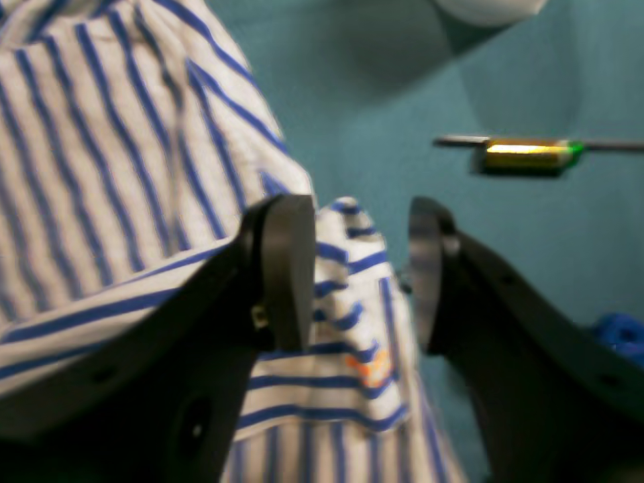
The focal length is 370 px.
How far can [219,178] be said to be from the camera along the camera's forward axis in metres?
0.193

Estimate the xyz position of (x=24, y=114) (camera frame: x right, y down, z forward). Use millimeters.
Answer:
(-151, -65, 203)

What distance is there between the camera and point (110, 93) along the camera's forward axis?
20.3cm

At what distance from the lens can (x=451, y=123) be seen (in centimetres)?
19.7

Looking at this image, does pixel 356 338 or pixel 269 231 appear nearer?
pixel 269 231

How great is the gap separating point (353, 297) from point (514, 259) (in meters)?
0.092

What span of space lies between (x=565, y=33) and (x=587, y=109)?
4.6cm

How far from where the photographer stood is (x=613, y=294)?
188mm

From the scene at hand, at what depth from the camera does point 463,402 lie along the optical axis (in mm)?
188

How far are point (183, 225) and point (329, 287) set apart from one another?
0.271 ft

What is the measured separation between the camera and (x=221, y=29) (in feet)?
0.657

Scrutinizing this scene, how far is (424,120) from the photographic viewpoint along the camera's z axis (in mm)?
198

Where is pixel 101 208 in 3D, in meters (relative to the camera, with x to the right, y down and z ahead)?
(-0.112, -0.017, 0.201)

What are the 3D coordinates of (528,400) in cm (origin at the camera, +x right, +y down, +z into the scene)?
(3.7, 2.8, 6.1)

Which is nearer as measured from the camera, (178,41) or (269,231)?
(269,231)

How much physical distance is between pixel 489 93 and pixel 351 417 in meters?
0.191

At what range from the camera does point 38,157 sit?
203 mm

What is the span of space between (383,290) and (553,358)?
0.443ft

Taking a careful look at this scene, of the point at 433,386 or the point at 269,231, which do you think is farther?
the point at 433,386

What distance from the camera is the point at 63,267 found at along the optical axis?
0.657ft

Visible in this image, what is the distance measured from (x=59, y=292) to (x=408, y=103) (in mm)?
207
